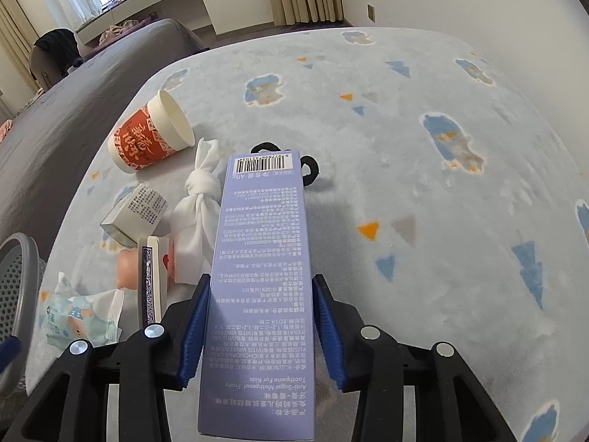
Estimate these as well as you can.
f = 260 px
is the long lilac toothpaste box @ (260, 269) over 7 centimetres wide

No.

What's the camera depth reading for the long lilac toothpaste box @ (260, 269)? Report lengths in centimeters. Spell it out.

Eleven centimetres.

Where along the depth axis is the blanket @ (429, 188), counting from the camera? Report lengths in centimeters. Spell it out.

Eighteen centimetres.

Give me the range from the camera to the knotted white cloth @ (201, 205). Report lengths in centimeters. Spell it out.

Twenty centimetres.

